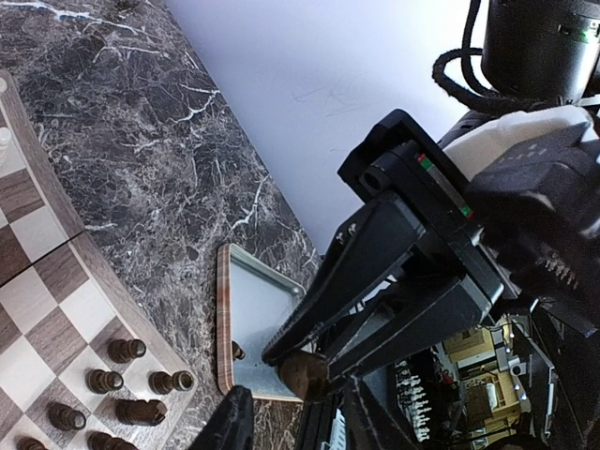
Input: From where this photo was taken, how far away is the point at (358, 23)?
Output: It's about 49.3 centimetres away.
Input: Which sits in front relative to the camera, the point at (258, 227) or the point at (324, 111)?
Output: The point at (258, 227) is closer to the camera.
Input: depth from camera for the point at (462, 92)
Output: Its depth is about 10.8 centimetres.
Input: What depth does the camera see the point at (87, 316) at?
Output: That's 16.7 centimetres.
